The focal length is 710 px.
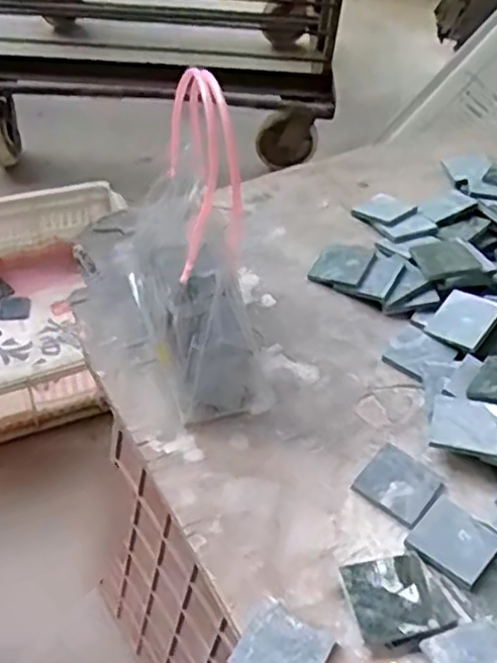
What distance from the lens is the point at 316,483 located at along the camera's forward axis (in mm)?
507

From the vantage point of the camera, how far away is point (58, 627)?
0.893 meters

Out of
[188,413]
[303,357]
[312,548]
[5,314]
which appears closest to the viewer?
[312,548]

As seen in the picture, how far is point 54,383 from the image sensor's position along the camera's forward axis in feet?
3.227

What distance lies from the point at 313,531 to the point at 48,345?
710 mm

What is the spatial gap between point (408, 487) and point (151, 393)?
0.658ft

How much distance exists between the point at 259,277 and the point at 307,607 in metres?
0.295

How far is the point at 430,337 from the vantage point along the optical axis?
60.6cm

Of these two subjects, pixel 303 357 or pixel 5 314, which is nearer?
pixel 303 357

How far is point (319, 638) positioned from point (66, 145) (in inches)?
46.99

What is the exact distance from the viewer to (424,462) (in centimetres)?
52.9

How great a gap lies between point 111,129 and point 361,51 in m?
0.658

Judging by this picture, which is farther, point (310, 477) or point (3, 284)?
point (3, 284)

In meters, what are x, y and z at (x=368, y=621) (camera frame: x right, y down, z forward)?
(0.073, 0.176, 0.437)

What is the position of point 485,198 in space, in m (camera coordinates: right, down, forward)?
(0.234, -0.131, 0.719)

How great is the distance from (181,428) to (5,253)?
711 millimetres

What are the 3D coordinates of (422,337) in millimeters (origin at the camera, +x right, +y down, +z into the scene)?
(146, 5, 606)

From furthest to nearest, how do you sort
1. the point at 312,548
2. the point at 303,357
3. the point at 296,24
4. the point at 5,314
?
the point at 296,24, the point at 5,314, the point at 303,357, the point at 312,548

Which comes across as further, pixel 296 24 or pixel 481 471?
pixel 296 24

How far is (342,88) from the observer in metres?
1.614

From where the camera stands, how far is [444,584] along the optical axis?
460 mm

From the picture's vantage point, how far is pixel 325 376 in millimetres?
572

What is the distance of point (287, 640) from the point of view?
428 mm
